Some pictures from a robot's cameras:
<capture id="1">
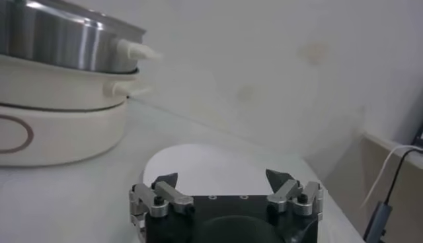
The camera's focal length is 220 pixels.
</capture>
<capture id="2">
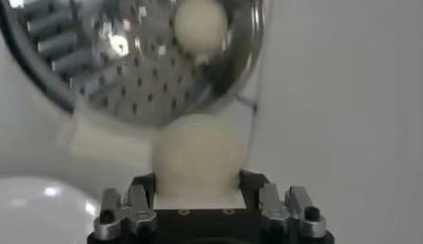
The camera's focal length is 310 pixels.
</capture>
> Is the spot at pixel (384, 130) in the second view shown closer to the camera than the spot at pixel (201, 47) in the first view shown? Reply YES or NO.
YES
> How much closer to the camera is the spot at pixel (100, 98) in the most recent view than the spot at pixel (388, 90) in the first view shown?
28.7 cm
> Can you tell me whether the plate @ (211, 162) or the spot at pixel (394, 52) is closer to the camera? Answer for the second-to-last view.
the plate @ (211, 162)
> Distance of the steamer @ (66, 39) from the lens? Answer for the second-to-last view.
25.5 cm
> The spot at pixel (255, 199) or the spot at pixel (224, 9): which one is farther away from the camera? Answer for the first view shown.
the spot at pixel (224, 9)
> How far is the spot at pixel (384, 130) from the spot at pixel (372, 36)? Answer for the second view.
15.4 cm
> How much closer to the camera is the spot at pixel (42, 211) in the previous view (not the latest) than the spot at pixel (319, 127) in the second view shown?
27.8 cm
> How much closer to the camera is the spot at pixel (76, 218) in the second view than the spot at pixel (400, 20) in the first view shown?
13.9 cm
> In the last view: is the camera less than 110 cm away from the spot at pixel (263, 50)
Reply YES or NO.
YES
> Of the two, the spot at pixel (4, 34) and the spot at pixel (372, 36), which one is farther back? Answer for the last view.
the spot at pixel (372, 36)
